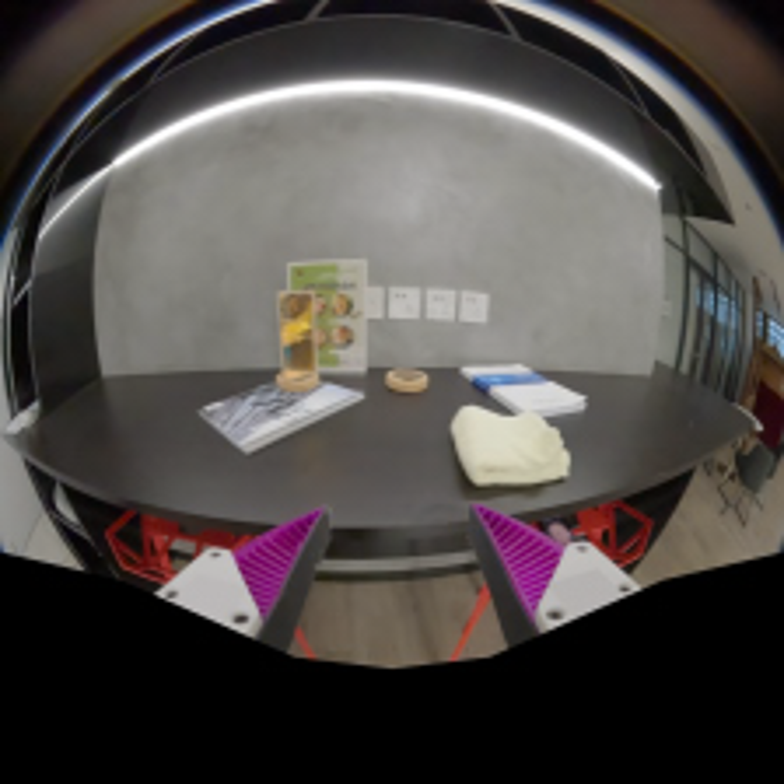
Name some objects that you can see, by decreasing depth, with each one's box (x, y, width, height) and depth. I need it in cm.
white wall socket: [458, 290, 32, 32], 86.3 cm
white wall socket: [388, 287, 32, 31], 84.5 cm
green white poster: [287, 259, 81, 115], 76.4 cm
round wooden lid: [385, 368, 42, 24], 74.0 cm
white blue book: [462, 364, 126, 52], 73.3 cm
magazine: [200, 382, 164, 73], 57.8 cm
cream cloth: [452, 406, 118, 80], 43.9 cm

